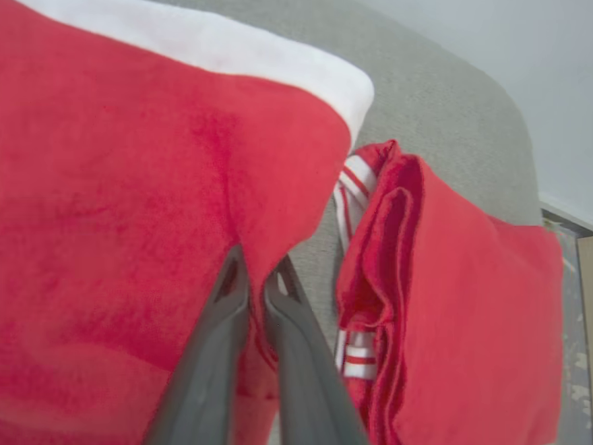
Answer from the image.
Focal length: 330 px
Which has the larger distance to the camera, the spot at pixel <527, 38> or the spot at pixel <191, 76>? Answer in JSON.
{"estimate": "spot at pixel <527, 38>"}

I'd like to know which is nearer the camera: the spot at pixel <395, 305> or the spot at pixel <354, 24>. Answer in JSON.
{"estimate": "spot at pixel <395, 305>"}

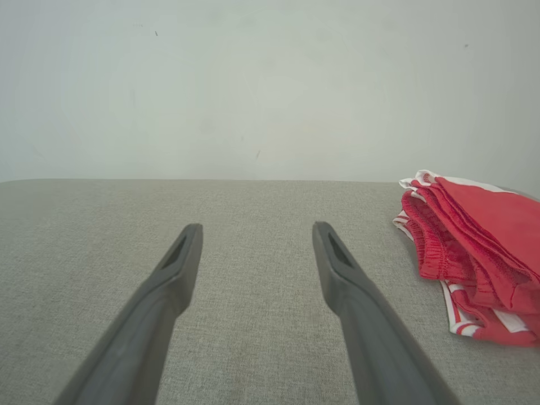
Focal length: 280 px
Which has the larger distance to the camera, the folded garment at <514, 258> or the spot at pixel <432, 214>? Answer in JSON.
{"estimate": "spot at pixel <432, 214>"}

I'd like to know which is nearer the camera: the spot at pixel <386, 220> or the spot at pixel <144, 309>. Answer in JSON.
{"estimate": "spot at pixel <144, 309>"}

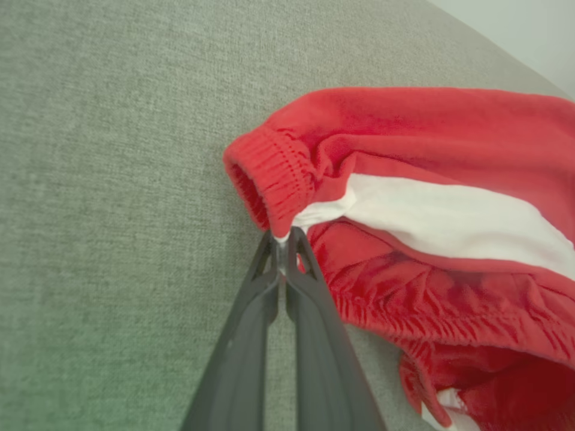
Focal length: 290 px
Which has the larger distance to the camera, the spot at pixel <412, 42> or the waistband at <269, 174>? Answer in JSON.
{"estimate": "spot at pixel <412, 42>"}

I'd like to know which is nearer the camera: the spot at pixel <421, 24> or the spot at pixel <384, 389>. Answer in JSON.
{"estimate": "spot at pixel <384, 389>"}

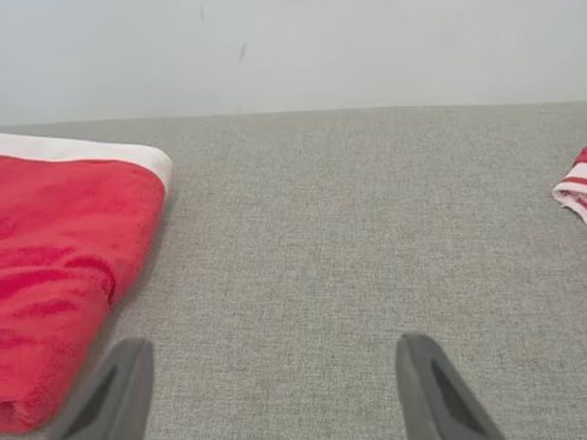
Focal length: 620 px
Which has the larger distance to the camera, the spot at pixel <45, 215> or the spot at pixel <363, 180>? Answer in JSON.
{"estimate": "spot at pixel <363, 180>"}

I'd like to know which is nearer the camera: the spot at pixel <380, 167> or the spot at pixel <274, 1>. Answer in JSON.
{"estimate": "spot at pixel <380, 167>"}

